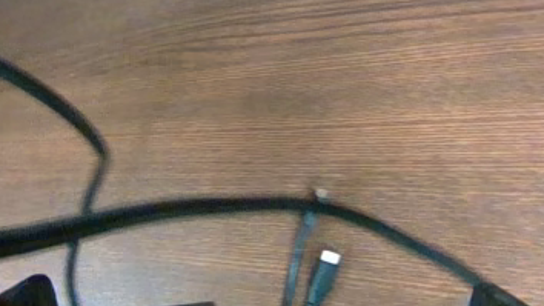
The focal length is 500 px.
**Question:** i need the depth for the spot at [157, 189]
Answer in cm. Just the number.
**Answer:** 41.2

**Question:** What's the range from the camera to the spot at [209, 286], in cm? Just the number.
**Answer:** 37.2

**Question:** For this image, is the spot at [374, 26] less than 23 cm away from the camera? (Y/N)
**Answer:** N

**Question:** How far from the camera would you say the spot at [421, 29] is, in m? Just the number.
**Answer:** 0.343

